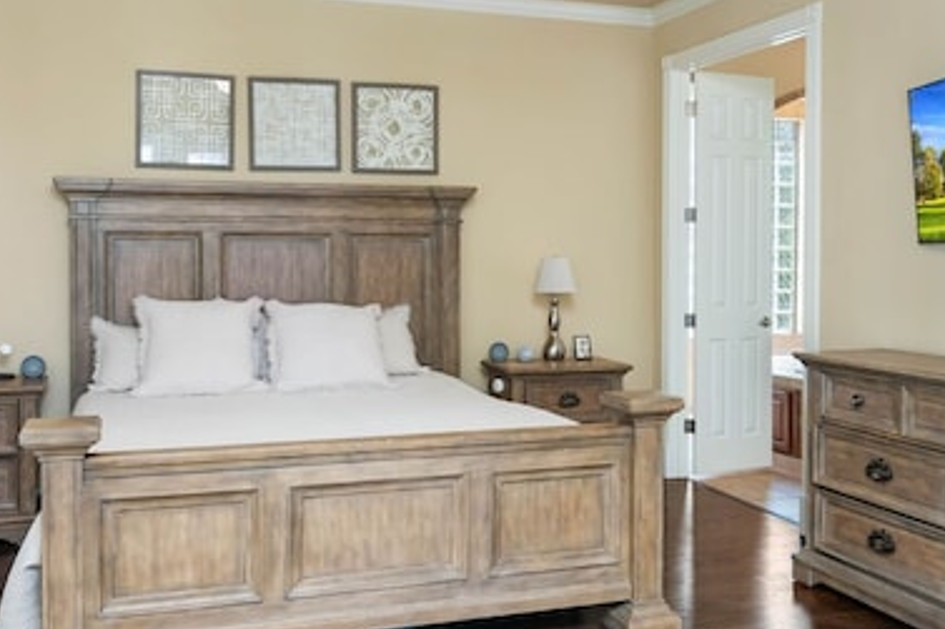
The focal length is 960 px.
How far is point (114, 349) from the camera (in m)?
4.42
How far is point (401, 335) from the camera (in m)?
4.82
